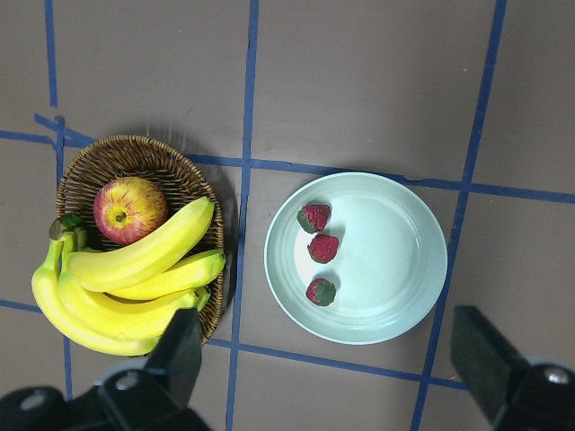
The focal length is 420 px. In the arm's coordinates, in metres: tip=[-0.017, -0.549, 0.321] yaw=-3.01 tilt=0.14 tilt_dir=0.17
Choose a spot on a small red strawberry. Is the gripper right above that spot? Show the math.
Small red strawberry: at (320, 292)
Going straight down, the gripper lands at: (352, 191)
Error right in the image ≈ -0.034 m
Error up in the image ≈ -0.109 m
Image right, in the arm's axes = (cos(yaw), sin(yaw)) = (cos(-3.01), sin(-3.01)) = (-0.991, -0.131)
Image up, in the arm's axes = (-sin(yaw), cos(yaw)) = (0.131, -0.991)
Move = error right * image right + error up * image up = -0.034 * (-0.991, -0.131) + (-0.109) * (0.131, -0.991) = (0.019, 0.112) m
Target = tip + move = (-0.017, -0.549) + (0.019, 0.112) = (0.002, -0.437) m
Length of the move = sqrt(0.019^2 + 0.112^2) = 0.114 m
Lined up (within 0.02 m)? 0.114 >= 0.02, so no
